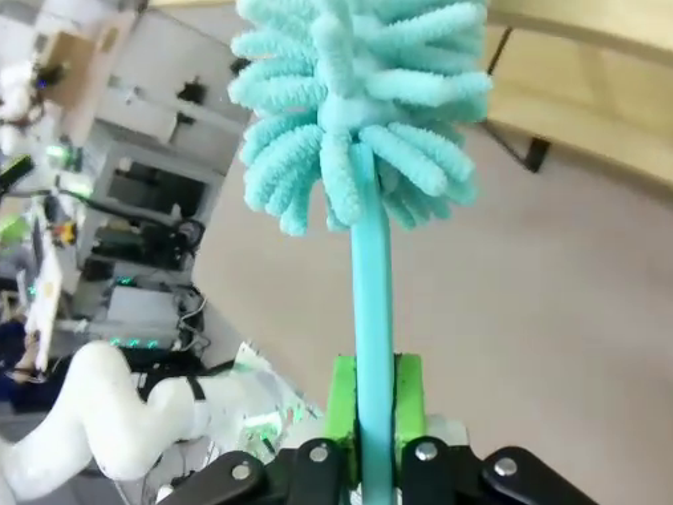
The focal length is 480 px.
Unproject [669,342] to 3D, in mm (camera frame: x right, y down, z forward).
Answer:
(331, 89, 393)

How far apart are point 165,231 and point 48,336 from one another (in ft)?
2.583

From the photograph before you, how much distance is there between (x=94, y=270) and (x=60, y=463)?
1610 millimetres

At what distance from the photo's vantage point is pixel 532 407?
0.482 metres

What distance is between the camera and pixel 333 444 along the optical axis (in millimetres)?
102

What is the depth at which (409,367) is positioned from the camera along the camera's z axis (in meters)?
0.130

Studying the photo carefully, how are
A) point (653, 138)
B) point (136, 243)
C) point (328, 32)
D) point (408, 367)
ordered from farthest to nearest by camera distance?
point (136, 243)
point (653, 138)
point (408, 367)
point (328, 32)

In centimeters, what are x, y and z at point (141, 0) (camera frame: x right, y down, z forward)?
(-210.0, -264.5, 432.7)

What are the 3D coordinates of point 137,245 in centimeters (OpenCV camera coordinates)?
(-104.9, -4.0, 238.9)

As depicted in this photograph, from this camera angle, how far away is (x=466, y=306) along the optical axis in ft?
1.836

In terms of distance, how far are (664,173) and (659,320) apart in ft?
0.631

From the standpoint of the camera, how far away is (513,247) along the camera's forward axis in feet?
1.739

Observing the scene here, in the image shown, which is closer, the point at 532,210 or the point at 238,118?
the point at 532,210

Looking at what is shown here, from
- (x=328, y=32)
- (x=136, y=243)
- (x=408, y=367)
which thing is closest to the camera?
(x=328, y=32)

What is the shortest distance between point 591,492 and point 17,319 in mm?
2967

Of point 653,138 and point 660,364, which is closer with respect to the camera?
point 653,138

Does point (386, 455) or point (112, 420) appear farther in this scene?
point (112, 420)

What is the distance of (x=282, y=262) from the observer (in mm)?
794

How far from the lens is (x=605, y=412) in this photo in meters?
0.425

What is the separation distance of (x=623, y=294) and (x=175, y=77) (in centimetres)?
338.8

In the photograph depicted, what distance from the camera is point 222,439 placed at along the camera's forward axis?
2.866 ft

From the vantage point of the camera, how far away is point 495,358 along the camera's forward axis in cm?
52.3

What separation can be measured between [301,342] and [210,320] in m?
1.828
